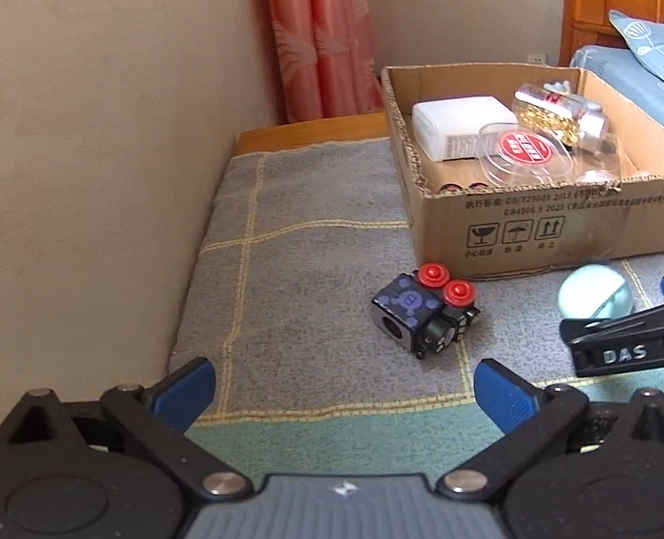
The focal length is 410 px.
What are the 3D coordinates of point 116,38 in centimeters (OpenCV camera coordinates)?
(-13.8, -14.5, 20.5)

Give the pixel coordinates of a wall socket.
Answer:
(537, 58)

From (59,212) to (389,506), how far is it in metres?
0.19

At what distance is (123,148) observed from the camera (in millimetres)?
224

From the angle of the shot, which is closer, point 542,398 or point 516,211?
point 542,398

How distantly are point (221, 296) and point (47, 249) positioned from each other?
0.15 meters

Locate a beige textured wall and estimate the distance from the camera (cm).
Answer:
(74, 116), 17.2 cm

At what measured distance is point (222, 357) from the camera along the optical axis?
10.00 inches

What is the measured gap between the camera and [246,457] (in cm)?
20.7

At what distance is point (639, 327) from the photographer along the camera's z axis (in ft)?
0.48

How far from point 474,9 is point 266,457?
142.6 cm

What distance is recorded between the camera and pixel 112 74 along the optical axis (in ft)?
0.67

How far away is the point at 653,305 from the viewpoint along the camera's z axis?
231mm

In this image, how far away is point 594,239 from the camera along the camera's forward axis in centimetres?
24.5

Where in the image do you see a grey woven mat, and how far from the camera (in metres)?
[317,226], 0.324 metres

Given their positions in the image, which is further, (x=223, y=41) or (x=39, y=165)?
(x=223, y=41)

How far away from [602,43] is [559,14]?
0.21 meters

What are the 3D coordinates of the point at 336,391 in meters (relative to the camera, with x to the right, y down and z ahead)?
(0.003, 0.070, 0.230)

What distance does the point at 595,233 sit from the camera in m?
0.24

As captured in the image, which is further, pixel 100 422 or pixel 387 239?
pixel 387 239
